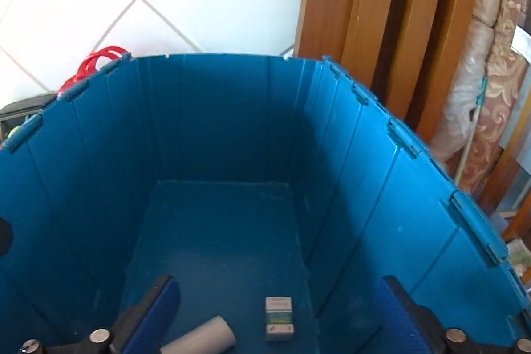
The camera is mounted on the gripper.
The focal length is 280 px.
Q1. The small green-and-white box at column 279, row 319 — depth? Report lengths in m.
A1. Its depth is about 0.35 m.

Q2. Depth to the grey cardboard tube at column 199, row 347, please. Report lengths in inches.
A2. It's about 12 in away.

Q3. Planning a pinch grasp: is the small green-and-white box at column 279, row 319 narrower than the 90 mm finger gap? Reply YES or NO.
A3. YES

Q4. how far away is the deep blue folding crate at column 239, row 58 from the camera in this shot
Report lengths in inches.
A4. Roughly 18 in from the viewpoint.

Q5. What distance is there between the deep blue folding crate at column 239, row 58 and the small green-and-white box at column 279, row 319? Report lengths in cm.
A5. The distance is about 45 cm.

